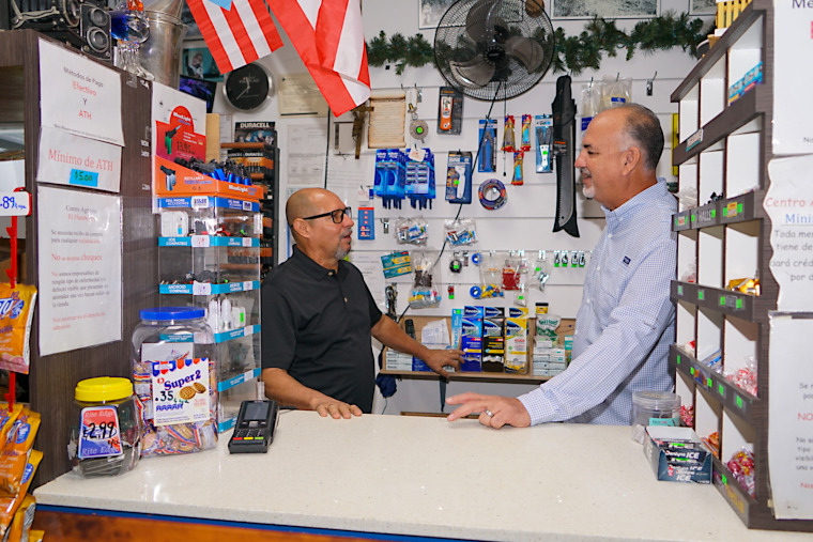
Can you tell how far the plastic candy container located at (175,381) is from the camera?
162.9 centimetres
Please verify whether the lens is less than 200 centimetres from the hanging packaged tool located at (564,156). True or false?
false
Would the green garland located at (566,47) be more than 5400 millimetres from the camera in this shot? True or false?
false
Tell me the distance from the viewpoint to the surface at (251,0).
249.0 centimetres
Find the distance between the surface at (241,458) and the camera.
165.8 centimetres
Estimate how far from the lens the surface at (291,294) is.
236.4 centimetres
